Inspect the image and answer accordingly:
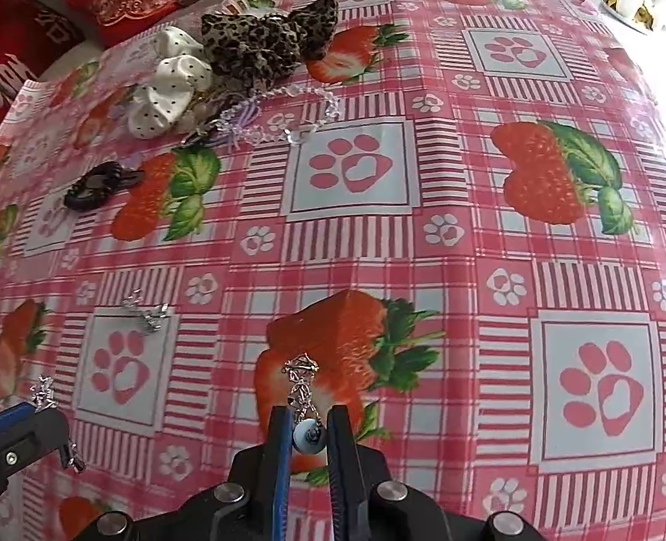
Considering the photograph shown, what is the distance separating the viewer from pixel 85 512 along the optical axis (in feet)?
0.505

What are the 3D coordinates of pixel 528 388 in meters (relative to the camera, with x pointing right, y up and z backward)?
(0.085, -0.048, -0.144)

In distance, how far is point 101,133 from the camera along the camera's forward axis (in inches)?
11.81

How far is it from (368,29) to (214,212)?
0.670 ft

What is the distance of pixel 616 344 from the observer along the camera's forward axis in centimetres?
14.1

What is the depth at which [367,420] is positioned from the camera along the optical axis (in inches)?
5.99

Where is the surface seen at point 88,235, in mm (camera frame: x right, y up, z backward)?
(-179, 32, -241)

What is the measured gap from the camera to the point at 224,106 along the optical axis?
0.254m

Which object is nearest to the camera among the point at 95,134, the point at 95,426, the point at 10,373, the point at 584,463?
the point at 584,463

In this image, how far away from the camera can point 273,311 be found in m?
0.183

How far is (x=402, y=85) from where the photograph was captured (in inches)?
9.17

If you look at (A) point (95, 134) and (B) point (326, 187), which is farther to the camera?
(A) point (95, 134)

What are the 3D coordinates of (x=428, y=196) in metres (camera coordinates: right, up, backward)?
(0.049, 0.039, -0.192)

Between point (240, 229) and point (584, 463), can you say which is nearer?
point (584, 463)

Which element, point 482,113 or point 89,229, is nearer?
point 482,113

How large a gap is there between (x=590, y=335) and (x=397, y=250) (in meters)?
0.103

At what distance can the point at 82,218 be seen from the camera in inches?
9.93

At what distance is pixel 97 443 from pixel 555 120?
34.1cm

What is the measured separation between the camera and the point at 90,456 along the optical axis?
169 mm

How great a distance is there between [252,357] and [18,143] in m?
0.495

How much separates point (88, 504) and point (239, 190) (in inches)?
8.28

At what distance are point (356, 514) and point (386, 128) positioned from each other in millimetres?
207

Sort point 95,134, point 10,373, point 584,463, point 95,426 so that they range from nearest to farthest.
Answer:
point 584,463 → point 95,426 → point 10,373 → point 95,134
